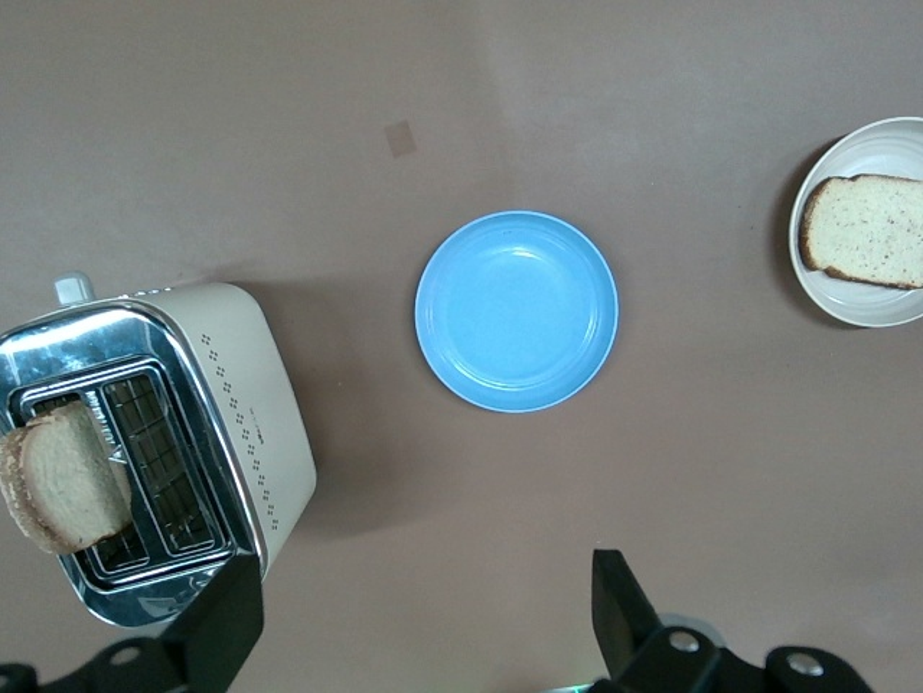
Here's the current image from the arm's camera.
Question: Seen from the wrist camera, should the robot steer its gripper right or left to retreat from the toaster?
Answer: right

Question: Which direction, right or left, would a camera pan that heads away from the toaster?
Answer: right

